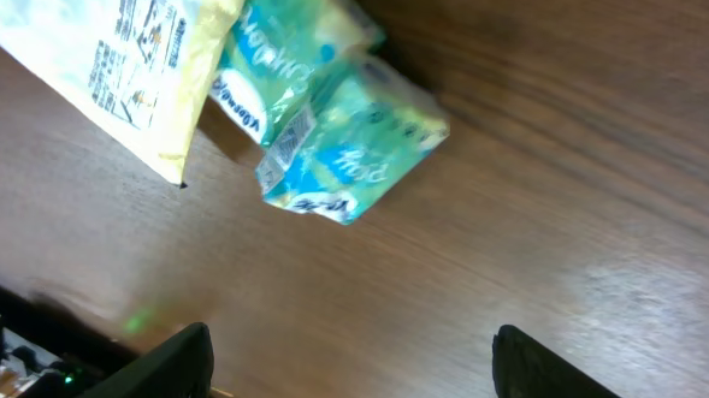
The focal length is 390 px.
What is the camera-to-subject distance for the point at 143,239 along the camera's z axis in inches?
11.32

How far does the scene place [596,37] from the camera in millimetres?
153

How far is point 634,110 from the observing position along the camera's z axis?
159 mm

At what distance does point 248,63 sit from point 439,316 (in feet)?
0.57

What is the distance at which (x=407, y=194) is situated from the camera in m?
0.21

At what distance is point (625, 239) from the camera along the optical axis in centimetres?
18.2

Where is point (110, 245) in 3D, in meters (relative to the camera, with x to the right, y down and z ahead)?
(-0.192, 0.037, 0.303)

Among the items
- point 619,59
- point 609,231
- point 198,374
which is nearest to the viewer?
point 198,374

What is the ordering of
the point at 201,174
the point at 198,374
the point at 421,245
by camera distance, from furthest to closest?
1. the point at 201,174
2. the point at 421,245
3. the point at 198,374

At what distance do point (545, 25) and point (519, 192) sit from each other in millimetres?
74

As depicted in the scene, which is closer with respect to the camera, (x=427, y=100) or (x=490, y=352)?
(x=427, y=100)

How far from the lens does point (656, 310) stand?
192 mm

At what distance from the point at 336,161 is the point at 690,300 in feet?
0.59

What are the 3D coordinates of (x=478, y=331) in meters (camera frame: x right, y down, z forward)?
(0.073, 0.078, 0.230)

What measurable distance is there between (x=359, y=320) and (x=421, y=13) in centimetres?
18.4

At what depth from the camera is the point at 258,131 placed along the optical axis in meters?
0.18

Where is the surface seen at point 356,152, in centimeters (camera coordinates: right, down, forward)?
(0.1, -1.9, 15.9)

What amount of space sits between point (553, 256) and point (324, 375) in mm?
186

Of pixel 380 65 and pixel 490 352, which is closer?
pixel 380 65

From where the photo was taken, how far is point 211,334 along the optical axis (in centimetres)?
31.1

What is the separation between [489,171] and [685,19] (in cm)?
8.9

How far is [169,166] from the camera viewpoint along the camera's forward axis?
20.4 centimetres

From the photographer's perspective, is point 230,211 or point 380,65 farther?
point 230,211
